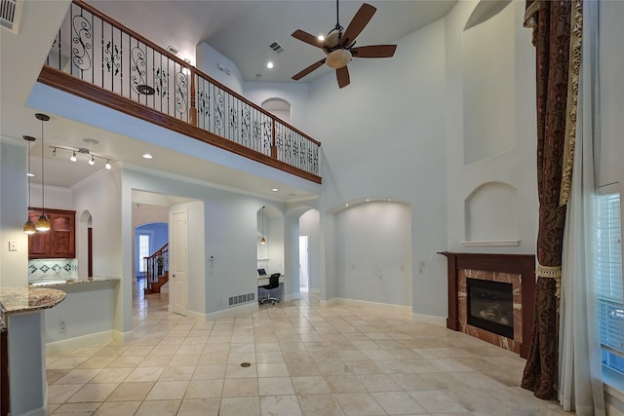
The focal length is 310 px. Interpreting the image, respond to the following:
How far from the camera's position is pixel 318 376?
12.2ft

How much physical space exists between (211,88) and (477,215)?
19.8 ft

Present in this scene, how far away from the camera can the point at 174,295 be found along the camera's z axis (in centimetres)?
718

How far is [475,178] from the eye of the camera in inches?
215

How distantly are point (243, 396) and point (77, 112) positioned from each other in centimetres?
359

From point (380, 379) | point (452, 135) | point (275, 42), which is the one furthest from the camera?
point (275, 42)

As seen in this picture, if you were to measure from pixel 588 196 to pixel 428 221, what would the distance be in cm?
343

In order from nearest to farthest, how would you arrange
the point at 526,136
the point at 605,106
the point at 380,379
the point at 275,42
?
1. the point at 605,106
2. the point at 380,379
3. the point at 526,136
4. the point at 275,42

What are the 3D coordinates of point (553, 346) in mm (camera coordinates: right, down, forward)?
(2496, 1432, 3184)

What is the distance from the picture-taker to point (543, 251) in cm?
328

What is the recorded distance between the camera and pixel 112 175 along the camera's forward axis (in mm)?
5367

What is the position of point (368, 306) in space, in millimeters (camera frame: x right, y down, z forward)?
(1421, 2496, 7801)

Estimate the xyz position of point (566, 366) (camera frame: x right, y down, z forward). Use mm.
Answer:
(2466, 1537, 2977)

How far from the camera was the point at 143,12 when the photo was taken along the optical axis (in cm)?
583

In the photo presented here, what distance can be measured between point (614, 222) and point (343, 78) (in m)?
3.49

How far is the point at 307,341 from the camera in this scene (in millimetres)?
5066

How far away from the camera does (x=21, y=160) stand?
4258 millimetres

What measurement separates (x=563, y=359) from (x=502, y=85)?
172 inches

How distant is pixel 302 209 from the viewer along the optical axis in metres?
8.89

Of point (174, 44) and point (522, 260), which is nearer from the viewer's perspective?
point (522, 260)

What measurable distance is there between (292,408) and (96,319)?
152 inches

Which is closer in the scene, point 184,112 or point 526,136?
point 526,136

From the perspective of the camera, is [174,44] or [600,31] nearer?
[600,31]
